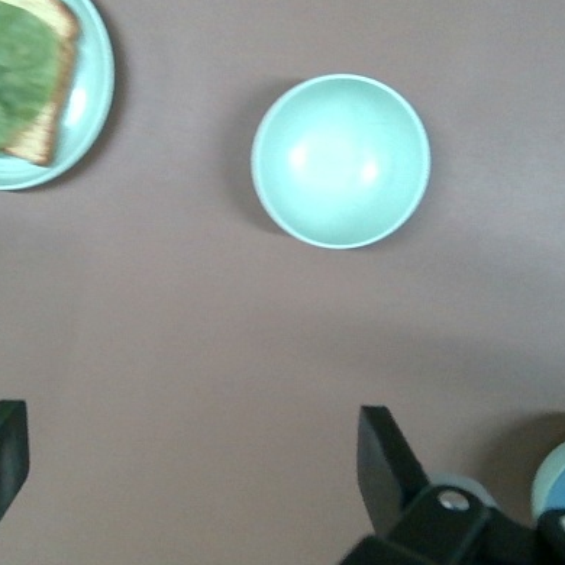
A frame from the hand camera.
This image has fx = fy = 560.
Q: fingertip offset to the green plate near (87, 15) in gripper frame? Roughly is fine.
=> Approximately 110 millimeters to the left, 211 millimeters up and 329 millimeters forward.
